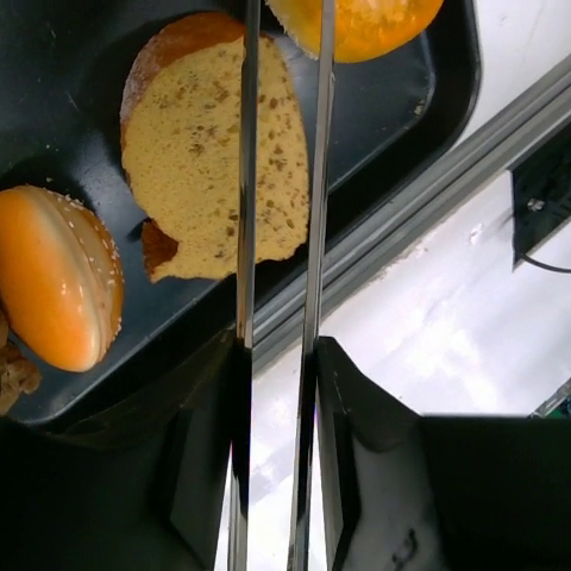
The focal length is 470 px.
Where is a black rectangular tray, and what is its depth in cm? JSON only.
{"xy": [20, 80], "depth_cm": 17.3}
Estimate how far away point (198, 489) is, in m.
0.090
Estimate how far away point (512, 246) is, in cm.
41.5
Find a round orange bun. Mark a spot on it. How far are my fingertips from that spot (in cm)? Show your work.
Where the fingertips would meet: pixel (274, 342), depth ≈ 14.9 cm
Round orange bun: pixel (51, 256), depth ≈ 16.9 cm
Forward = object depth - fingertip depth = 16.9 - 14.9 = 2.0 cm
Right of the fingertips ≈ -8.2 cm
Down from the fingertips ≈ -2.9 cm
Total distance = √(forward² + right² + down²) = √(2.0² + (-8.2)² + (-2.9)²) = 8.9 cm
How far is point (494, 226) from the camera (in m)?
0.381
